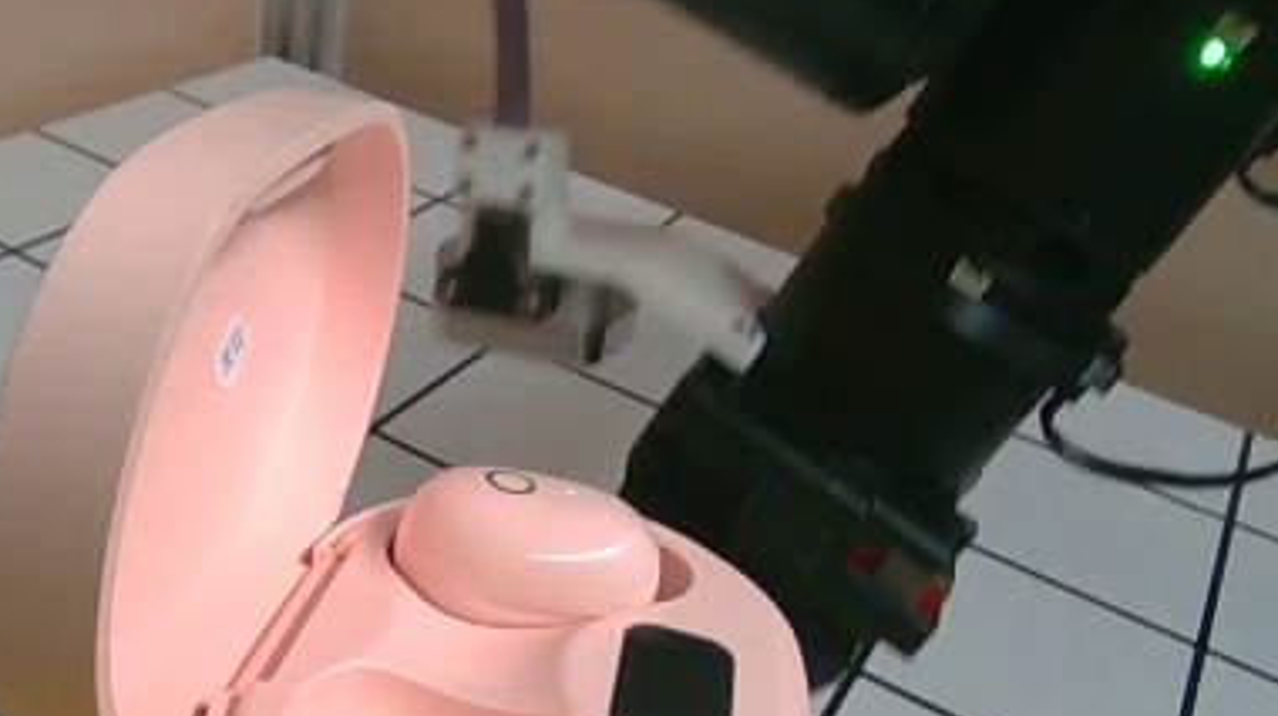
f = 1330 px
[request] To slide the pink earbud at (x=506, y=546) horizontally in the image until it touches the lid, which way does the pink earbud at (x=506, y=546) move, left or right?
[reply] Left
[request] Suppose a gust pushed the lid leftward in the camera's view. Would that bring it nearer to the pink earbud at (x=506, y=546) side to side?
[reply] No
